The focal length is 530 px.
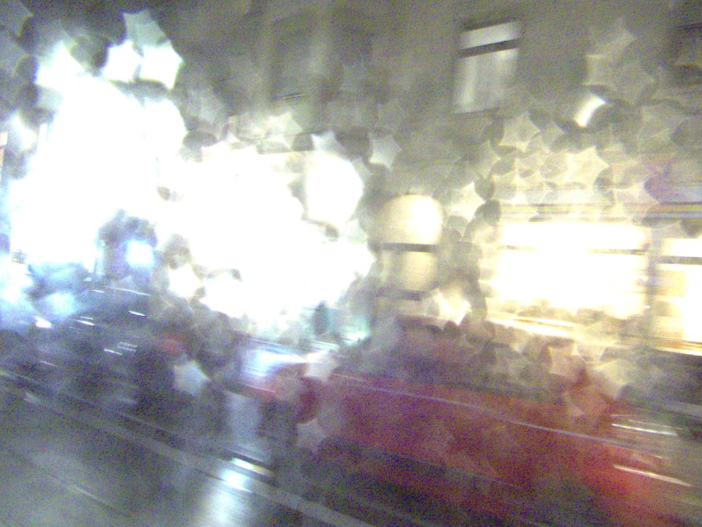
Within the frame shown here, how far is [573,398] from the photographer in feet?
11.7

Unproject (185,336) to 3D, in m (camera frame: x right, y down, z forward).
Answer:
(-1.97, 0.84, 6.16)

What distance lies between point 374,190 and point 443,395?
8.27 metres

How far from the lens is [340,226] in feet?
40.4

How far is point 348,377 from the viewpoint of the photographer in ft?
14.4

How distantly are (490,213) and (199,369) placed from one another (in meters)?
6.49

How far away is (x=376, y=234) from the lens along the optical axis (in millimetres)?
11882

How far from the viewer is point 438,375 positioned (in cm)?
400

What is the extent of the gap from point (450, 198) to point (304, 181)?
3683mm

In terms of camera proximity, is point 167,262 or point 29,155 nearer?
point 167,262

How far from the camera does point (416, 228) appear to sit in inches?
451

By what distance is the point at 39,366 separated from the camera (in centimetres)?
769

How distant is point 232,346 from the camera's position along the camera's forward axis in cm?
660

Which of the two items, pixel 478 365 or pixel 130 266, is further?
pixel 130 266

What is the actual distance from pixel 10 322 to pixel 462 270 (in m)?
10.5

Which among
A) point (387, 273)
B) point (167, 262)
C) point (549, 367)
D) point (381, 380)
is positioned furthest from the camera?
point (167, 262)

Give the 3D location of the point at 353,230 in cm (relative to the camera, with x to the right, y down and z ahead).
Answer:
(6, -71, 1201)

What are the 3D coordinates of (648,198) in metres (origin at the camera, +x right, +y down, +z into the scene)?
(2.97, -0.61, 5.48)

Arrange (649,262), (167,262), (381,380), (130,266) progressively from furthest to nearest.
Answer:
1. (130,266)
2. (167,262)
3. (649,262)
4. (381,380)

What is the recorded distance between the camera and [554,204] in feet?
31.9

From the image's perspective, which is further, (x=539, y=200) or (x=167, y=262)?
(x=167, y=262)

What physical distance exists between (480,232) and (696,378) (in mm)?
4187

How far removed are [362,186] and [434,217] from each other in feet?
6.11
